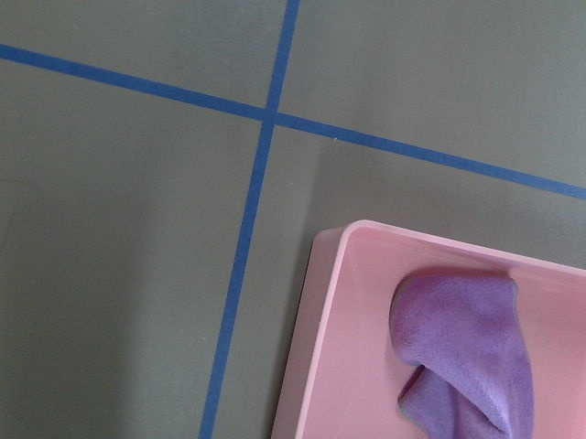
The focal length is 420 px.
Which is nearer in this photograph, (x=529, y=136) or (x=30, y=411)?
(x=30, y=411)

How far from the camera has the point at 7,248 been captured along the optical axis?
1.007ft

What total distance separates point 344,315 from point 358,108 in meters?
0.17

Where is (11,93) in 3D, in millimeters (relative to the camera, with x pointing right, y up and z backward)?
(-205, 90, -305)

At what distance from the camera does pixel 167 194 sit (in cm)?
32.7

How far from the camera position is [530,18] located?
15.09 inches

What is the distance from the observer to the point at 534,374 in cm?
39.1

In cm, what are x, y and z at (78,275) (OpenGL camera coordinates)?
(-16.1, -4.3, -31.6)

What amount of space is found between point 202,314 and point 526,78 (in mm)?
352

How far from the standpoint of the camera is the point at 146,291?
12.81 inches

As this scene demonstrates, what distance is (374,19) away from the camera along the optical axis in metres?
0.36

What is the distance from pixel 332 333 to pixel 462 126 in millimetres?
212

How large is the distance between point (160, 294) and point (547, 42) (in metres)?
0.41

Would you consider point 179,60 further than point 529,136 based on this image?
No

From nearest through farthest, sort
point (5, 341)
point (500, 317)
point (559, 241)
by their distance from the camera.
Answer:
point (5, 341), point (500, 317), point (559, 241)

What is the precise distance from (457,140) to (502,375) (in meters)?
0.20

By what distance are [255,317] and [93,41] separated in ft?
0.80

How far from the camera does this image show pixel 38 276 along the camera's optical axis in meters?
0.31

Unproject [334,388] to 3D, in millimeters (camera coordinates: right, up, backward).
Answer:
(34, -141, -352)

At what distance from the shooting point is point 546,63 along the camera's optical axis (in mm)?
387

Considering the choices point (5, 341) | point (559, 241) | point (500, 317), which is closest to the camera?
point (5, 341)

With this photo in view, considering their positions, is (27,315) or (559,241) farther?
(559,241)

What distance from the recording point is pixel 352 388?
0.35 meters
